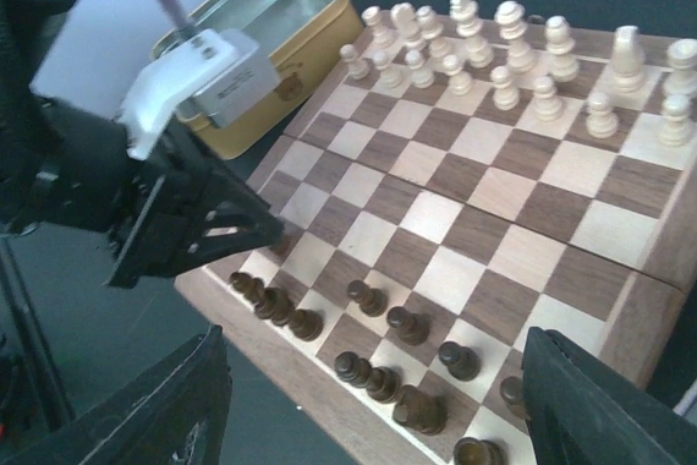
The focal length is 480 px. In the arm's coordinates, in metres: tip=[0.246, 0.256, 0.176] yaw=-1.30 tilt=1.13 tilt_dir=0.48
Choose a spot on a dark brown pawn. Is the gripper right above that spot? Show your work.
Dark brown pawn: pixel (411, 327)
Where the gripper would land: (515, 451)
Gap right in the picture ≈ -0.038 m
Gap up in the picture ≈ 0.055 m
Picture right, in the arm's axes = (cos(yaw), sin(yaw)) = (cos(-1.30), sin(-1.30)) = (0.267, -0.964)
Picture up, in the arm's axes = (-sin(yaw), cos(yaw)) = (0.964, 0.267)
Move = gap right × picture right + gap up × picture up = -0.038 × (0.267, -0.964) + 0.055 × (0.964, 0.267) = (0.043, 0.051) m
Goal = tip + move = (0.246, 0.256) + (0.043, 0.051) = (0.289, 0.307) m
Distance to move = √(0.043² + 0.051²) = 0.067 m
Lined up (within 0.02 m)? 0.067 ≥ 0.02, so no
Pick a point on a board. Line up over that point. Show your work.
Board: pixel (498, 223)
Where the gripper would land: (515, 451)
Gap right in the picture ≈ 0.011 m (measured parallel to the ground, though from here the point appears left of the landing spot)
Gap up in the picture ≈ 0.110 m
Picture right, in the arm's axes = (cos(yaw), sin(yaw)) = (cos(-1.30), sin(-1.30)) = (0.267, -0.964)
Picture up, in the arm's axes = (-sin(yaw), cos(yaw)) = (0.964, 0.267)
Move = gap right × picture right + gap up × picture up = 0.011 × (0.267, -0.964) + 0.110 × (0.964, 0.267) = (0.109, 0.019) m
Goal = tip + move = (0.246, 0.256) + (0.109, 0.019) = (0.355, 0.275) m
Distance to move = √(0.109² + 0.019²) = 0.111 m
Already lined up (within 0.02 m)? 0.111 ≥ 0.02, so no
